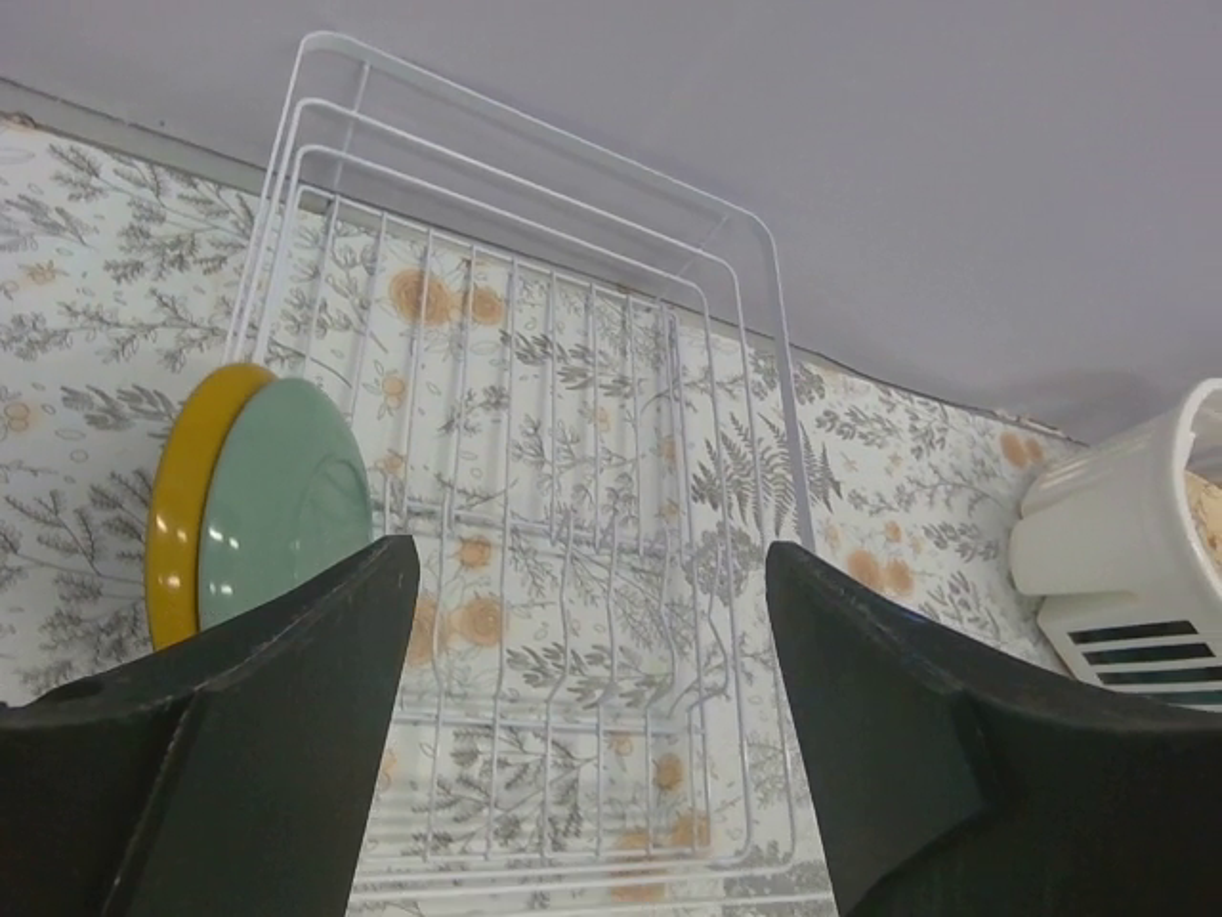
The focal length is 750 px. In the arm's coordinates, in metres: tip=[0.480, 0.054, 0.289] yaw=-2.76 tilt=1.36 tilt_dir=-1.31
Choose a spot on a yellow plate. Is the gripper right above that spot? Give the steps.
Yellow plate: pixel (218, 400)
Where the gripper would land: (314, 710)
Gap right in the image ~ -0.073 m
Gap up in the image ~ 0.085 m
Image right, in the arm's axes = (cos(yaw), sin(yaw)) = (cos(-2.76), sin(-2.76)) = (-0.928, -0.372)
Image up, in the arm's axes = (-sin(yaw), cos(yaw)) = (0.372, -0.928)
Move = gap right * image right + gap up * image up = -0.073 * (-0.928, -0.372) + 0.085 * (0.372, -0.928) = (0.099, -0.052) m
Goal = tip + move = (0.480, 0.054) + (0.099, -0.052) = (0.579, 0.002) m
Length of the move = sqrt(0.099**2 + (-0.052)**2) = 0.112 m
Lined up (within 0.02 m)? 0.112 >= 0.02, so no
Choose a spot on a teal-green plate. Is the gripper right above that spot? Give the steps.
Teal-green plate: pixel (287, 514)
Where the gripper would land: (314, 710)
Gap right in the image ~ -0.041 m
Gap up in the image ~ 0.056 m
Image right, in the arm's axes = (cos(yaw), sin(yaw)) = (cos(-2.76), sin(-2.76)) = (-0.928, -0.372)
Image up, in the arm's axes = (-sin(yaw), cos(yaw)) = (0.372, -0.928)
Move = gap right * image right + gap up * image up = -0.041 * (-0.928, -0.372) + 0.056 * (0.372, -0.928) = (0.059, -0.037) m
Goal = tip + move = (0.480, 0.054) + (0.059, -0.037) = (0.539, 0.017) m
Length of the move = sqrt(0.059**2 + (-0.037)**2) = 0.070 m
Lined up (within 0.02 m)? 0.070 >= 0.02, so no
